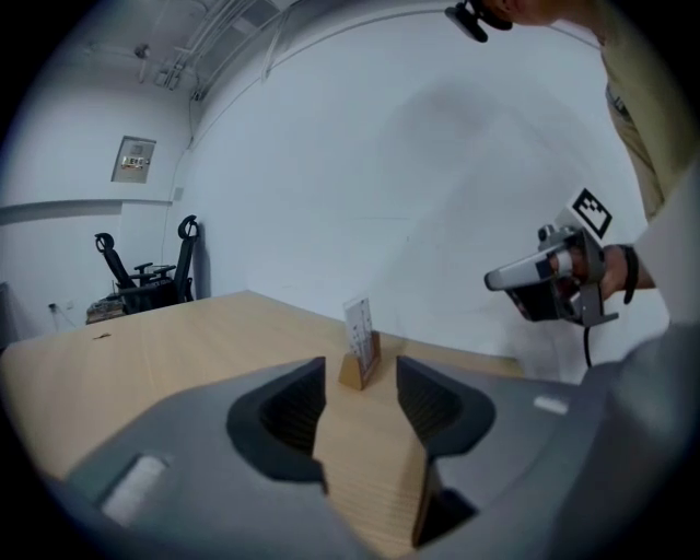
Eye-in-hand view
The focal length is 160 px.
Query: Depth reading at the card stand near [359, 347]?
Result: 25.8 centimeters
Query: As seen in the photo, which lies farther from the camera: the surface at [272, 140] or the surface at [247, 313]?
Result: The surface at [272, 140]
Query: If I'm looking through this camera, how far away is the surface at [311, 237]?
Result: 49.9 centimeters
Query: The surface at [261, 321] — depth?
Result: 42.3 centimeters
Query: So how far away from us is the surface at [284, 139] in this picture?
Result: 51.6 centimeters
